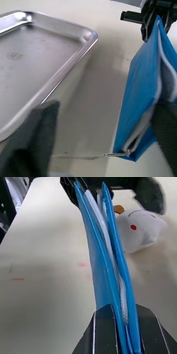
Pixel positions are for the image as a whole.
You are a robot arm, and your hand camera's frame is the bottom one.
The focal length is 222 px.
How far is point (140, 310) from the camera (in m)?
0.082
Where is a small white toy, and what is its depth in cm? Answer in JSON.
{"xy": [141, 226], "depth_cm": 25.0}
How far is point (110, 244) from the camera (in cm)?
10.2
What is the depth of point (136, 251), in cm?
28.5
